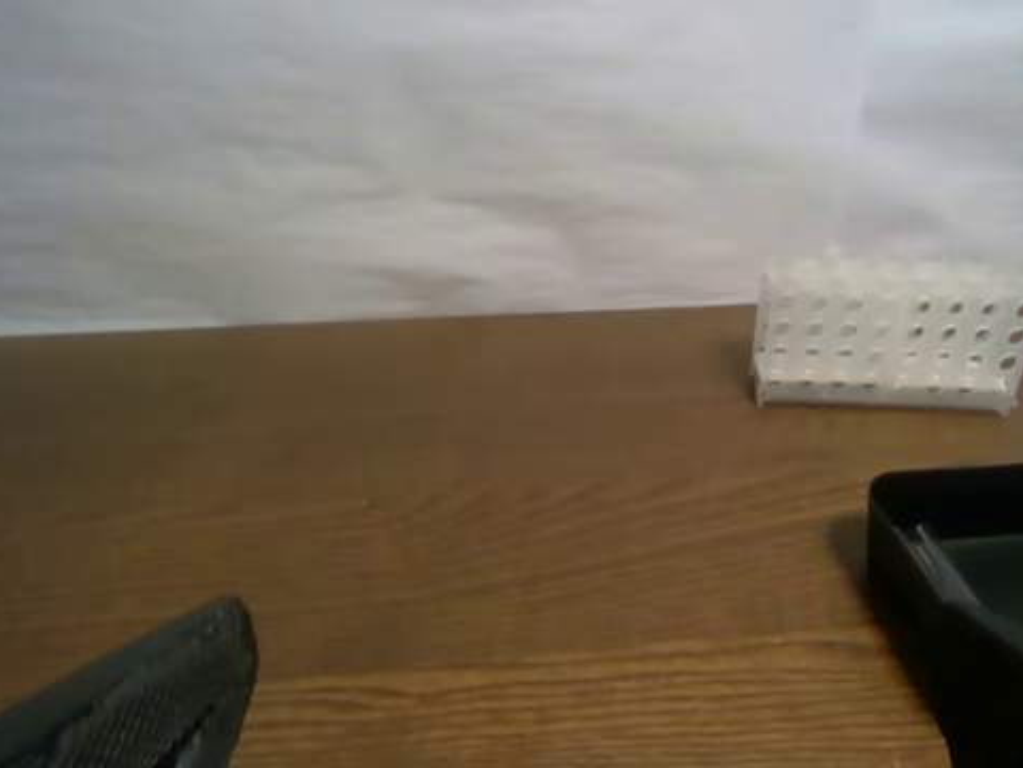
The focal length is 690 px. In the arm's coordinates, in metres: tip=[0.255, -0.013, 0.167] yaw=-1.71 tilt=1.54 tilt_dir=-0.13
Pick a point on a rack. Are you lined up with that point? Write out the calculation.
Rack: at (898, 338)
Going straight down, the gripper lands: below the image
Offset right in the image: about 0.203 m
Offset up in the image: about 0.375 m
Image right, in the arm's axes = (cos(yaw), sin(yaw)) = (cos(-1.71), sin(-1.71)) = (-0.139, -0.990)
Image up, in the arm's axes = (-sin(yaw), cos(yaw)) = (0.990, -0.139)
Move = offset right * image right + offset up * image up = 0.203 * (-0.139, -0.990) + 0.375 * (0.990, -0.139) = (0.343, -0.253) m
New position = tip + move = (0.255, -0.013) + (0.343, -0.253) = (0.598, -0.266) m
Length of the move = sqrt(0.343^2 + (-0.253)^2) = 0.426 m
Lined up (within 0.02 m)? 0.426 >= 0.02, so no
